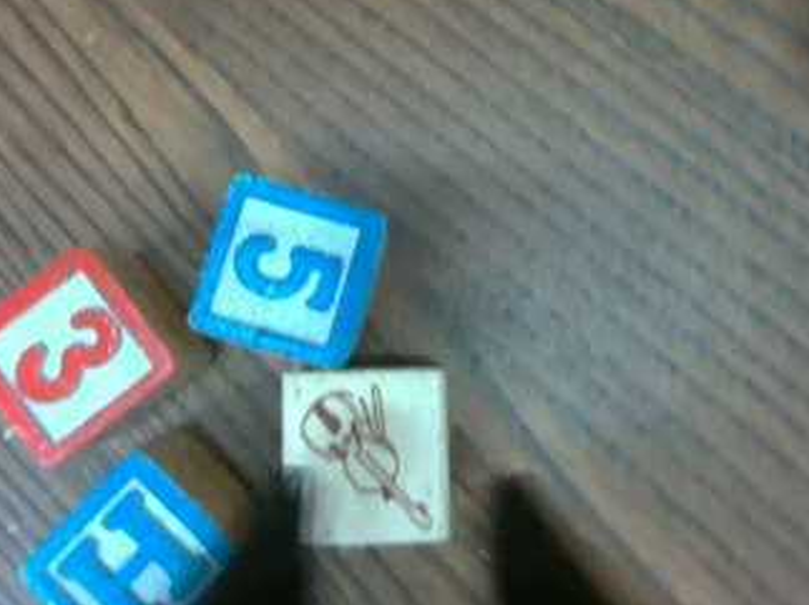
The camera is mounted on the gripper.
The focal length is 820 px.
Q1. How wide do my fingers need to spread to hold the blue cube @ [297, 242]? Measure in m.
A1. 0.030 m

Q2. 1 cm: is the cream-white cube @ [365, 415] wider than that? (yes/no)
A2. yes

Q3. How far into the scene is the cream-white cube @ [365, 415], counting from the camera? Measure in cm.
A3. 14.5 cm

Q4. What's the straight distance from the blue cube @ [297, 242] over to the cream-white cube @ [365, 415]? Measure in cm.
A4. 3.3 cm

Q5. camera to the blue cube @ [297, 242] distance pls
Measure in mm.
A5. 149 mm

